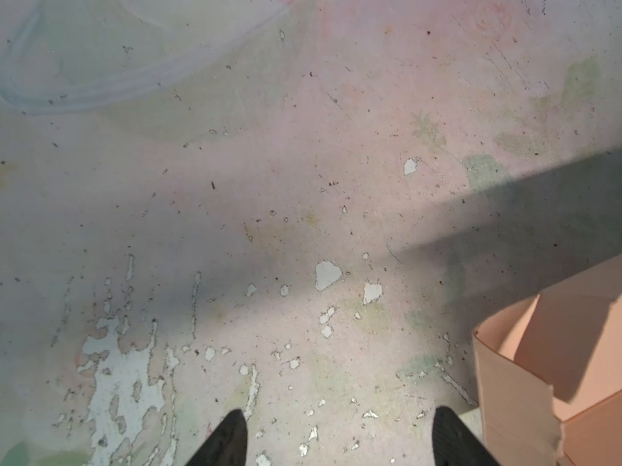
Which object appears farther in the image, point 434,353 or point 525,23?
point 525,23

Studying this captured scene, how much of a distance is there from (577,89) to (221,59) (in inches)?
11.51

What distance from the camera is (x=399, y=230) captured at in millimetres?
223

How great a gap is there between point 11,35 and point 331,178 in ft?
0.81

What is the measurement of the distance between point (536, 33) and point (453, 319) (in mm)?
238

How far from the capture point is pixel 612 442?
6.43 inches

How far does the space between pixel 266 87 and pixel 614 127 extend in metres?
0.29

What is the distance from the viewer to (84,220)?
8.81 inches

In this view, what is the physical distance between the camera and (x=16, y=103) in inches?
9.24

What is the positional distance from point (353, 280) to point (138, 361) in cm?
15.5

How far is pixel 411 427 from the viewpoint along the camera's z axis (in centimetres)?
20.4

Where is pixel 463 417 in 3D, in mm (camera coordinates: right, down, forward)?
(112, 127, 205)

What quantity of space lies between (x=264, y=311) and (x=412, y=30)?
0.24 metres

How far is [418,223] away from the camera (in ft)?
0.73

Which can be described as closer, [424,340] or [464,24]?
[424,340]

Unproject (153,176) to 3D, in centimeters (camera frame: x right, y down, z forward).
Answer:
(-11.1, -3.7, 22.8)

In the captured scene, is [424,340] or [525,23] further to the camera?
[525,23]

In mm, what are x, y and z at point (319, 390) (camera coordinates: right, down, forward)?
(6, 104, 208)

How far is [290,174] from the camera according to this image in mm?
229

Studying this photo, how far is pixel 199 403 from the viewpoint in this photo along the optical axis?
0.21 meters

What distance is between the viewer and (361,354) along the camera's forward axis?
21.1 cm
